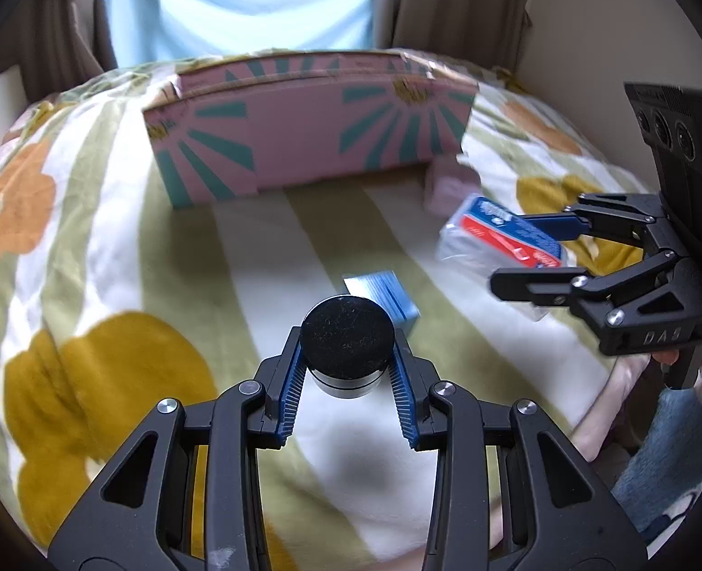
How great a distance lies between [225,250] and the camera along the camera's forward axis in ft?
0.654

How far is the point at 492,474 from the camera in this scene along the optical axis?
12.2 cm

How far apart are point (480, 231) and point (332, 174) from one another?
15.7 centimetres

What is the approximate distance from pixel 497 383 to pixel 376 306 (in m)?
0.116

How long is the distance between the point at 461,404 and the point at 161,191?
0.956ft

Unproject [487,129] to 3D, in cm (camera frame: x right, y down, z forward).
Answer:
(23.8, -26.3, 38.6)

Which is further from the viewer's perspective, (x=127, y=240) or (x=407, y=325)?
(x=127, y=240)

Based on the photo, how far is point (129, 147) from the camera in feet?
0.805

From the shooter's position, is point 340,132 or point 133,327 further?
point 340,132

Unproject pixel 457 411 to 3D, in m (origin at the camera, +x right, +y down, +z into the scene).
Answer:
(0.030, 0.036, 0.069)

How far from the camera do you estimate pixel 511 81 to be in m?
0.750

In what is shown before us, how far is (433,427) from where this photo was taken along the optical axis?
70mm

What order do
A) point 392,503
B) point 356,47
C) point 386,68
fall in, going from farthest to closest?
point 356,47 → point 386,68 → point 392,503

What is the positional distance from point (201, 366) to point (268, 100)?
190 millimetres

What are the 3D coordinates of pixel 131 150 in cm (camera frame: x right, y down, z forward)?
(-28.3, -16.5, 24.3)

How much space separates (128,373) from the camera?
0.129 meters

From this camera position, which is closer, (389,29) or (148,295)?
(148,295)

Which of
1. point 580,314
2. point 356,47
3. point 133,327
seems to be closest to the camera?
point 580,314

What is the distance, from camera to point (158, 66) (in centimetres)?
45.7

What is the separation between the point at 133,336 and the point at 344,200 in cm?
20.7

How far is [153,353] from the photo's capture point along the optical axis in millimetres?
143

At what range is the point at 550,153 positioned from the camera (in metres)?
0.346

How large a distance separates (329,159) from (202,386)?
0.207m
